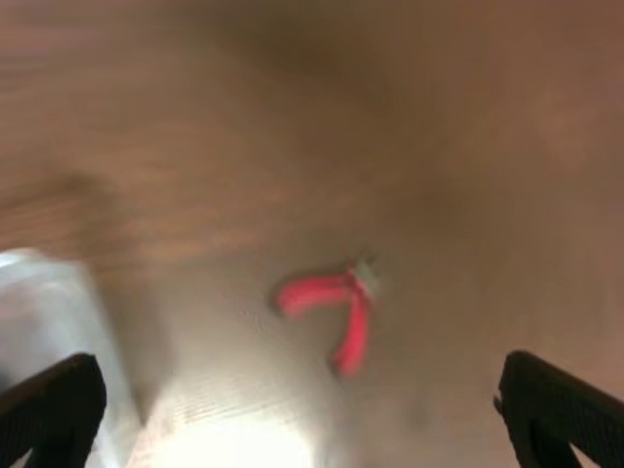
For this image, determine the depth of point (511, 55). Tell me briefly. 411 mm.
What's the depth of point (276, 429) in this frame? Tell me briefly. About 373 mm from the camera.
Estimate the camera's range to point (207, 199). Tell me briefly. I'd say 370 mm.
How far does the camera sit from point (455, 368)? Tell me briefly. 395 mm.
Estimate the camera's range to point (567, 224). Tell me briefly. Maybe 413 mm.
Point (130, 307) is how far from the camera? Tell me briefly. Maybe 360 mm.
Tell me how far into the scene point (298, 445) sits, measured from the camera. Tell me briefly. Depth: 375 mm.
